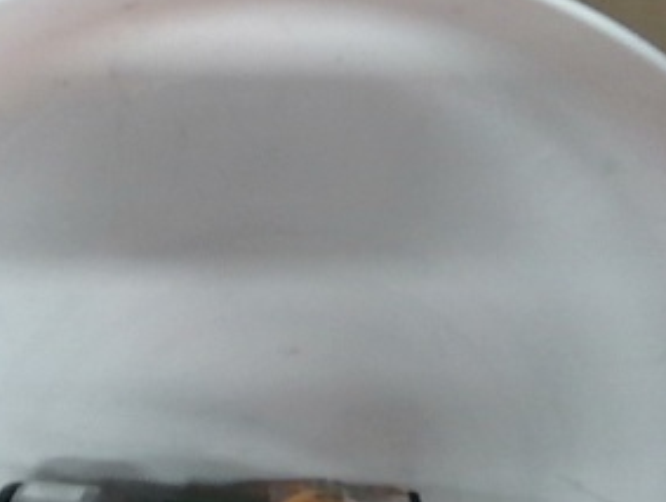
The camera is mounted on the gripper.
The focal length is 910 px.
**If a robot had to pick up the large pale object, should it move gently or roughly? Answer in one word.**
Gently

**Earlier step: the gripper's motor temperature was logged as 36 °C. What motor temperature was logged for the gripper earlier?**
The gripper's motor temperature was logged as 36 °C.

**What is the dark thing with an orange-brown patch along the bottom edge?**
It looks like part of the gripper, though it is too cut off and blurry to be sure.

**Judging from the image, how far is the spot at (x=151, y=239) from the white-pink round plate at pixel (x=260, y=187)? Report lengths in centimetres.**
About 1.8 cm.

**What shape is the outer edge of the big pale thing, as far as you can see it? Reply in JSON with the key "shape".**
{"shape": "curved"}

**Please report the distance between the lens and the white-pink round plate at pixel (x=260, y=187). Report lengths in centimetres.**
About 13.7 cm.

